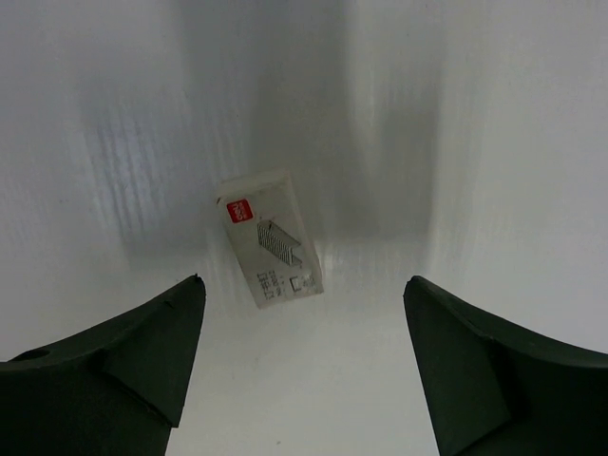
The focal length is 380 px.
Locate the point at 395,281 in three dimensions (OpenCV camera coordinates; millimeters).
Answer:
(40, 23, 177)

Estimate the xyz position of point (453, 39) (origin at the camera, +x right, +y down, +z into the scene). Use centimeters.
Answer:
(5.3, -7.2, 13.8)

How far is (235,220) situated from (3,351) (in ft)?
0.453

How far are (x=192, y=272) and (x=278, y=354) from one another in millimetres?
62

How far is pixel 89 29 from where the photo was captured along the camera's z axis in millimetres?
129

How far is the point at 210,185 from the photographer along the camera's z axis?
15.4cm

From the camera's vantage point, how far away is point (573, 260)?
0.589ft

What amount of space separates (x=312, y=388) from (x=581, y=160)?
16.9 cm

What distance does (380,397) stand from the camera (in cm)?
20.6

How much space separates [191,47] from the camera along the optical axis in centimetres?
13.4

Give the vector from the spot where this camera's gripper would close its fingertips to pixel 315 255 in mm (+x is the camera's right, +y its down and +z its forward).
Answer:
(5, -12, 17)

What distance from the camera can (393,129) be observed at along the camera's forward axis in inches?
5.90

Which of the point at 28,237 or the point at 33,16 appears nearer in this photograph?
the point at 33,16

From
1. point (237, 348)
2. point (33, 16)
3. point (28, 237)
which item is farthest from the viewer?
point (237, 348)

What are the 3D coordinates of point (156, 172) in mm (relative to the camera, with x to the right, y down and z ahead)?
(-62, -24, 150)

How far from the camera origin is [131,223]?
15.8 centimetres

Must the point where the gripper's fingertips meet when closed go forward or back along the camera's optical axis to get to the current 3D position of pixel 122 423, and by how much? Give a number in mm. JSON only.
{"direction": "back", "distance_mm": 65}

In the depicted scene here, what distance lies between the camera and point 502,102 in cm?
14.8

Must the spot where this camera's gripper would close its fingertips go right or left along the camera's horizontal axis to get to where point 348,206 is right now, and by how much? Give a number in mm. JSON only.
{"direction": "right", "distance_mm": 19}

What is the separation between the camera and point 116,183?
0.151 meters

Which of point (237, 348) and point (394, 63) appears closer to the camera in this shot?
point (394, 63)

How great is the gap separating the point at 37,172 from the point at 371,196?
136 millimetres

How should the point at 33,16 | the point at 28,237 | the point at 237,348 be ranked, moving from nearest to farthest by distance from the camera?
1. the point at 33,16
2. the point at 28,237
3. the point at 237,348

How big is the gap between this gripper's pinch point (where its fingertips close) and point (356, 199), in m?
0.044

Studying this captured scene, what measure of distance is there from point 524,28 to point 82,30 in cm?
16.0

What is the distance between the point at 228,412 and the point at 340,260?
109 millimetres

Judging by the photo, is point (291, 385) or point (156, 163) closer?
point (156, 163)
